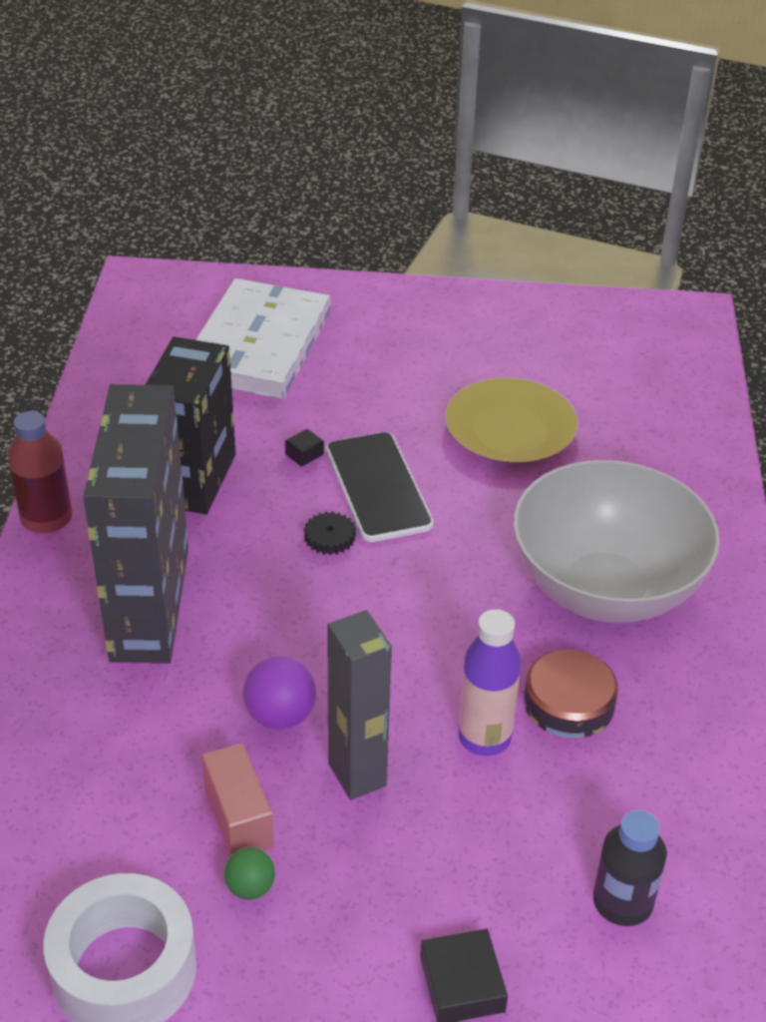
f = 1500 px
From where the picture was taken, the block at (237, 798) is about 125 centimetres away.
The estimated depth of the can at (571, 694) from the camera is 137 centimetres.
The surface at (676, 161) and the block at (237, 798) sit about 158 centimetres from each other.
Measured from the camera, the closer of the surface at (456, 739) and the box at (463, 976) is the box at (463, 976).
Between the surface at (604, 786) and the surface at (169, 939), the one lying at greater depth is the surface at (604, 786).
